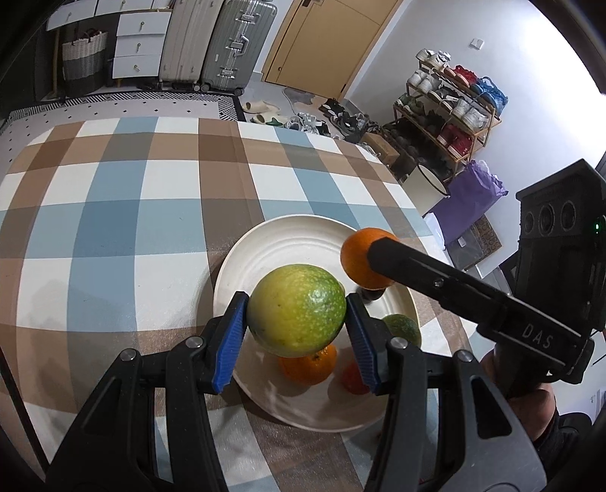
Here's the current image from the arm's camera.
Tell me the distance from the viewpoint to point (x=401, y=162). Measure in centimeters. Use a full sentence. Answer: The camera is separated from point (x=401, y=162) by 170.2 cm.
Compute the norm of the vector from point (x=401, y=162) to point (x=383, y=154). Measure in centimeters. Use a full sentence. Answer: From point (x=401, y=162) to point (x=383, y=154) it is 19.7 cm.
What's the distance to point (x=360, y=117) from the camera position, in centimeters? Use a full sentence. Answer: Along the camera's viewing axis, point (x=360, y=117) is 212.9 cm out.
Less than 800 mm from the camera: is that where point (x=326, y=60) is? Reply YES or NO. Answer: NO
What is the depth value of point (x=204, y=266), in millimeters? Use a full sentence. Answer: The z-distance from the camera to point (x=204, y=266) is 219 mm.
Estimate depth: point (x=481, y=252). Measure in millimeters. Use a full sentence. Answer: The range from the camera to point (x=481, y=252) is 1354 mm.
